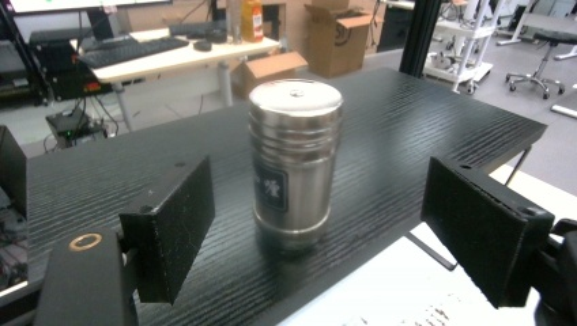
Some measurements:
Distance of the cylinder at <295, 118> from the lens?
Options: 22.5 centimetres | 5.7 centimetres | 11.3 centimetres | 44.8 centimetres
11.3 centimetres
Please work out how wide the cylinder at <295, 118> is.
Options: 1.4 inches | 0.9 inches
1.4 inches
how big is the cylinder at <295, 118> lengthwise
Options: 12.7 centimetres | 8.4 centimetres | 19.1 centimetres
8.4 centimetres
